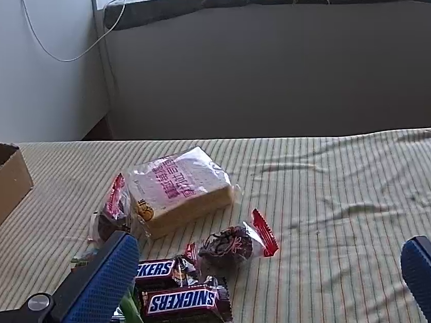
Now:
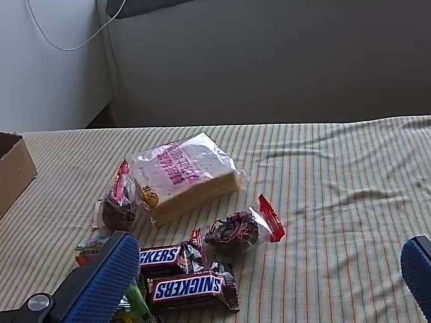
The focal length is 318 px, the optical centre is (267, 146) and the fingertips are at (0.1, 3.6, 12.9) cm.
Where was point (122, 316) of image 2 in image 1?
out of view
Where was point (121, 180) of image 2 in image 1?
[117, 193]
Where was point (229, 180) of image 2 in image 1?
[224, 194]
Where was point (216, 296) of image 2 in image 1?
[209, 310]
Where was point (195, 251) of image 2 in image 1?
[190, 265]
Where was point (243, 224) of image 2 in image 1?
[237, 239]
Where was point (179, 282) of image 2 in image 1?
[173, 295]
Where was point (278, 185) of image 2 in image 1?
[272, 200]
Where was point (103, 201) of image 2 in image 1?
[99, 214]
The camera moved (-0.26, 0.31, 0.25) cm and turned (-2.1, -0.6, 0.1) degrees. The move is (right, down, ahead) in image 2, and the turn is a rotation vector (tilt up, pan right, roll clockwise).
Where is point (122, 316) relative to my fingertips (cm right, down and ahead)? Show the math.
Same point in image 1: out of view, so can't triangulate
Depth by eye ≈ 20.4 cm
Right of the camera ≈ -11.3 cm
Down from the camera ≈ 13.3 cm
From the fingertips = (right, down, depth) - fingertips = (-11.3, 13.3, 20.4) - (0.1, 3.6, 12.9) = (-11.4, 9.7, 7.5) cm
Between the fingers? no
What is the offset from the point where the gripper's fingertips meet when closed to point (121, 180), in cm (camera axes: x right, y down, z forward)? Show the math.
Same point in image 1: (117, 193)
Lens distortion: too large to triangulate
Depth by eye ≈ 27.5 cm
Right of the camera ≈ -13.7 cm
Down from the camera ≈ 3.2 cm
From the fingertips = (right, down, depth) - fingertips = (-13.7, 3.2, 27.5) - (0.1, 3.6, 12.9) = (-13.8, -0.4, 14.6) cm
Between the fingers? no
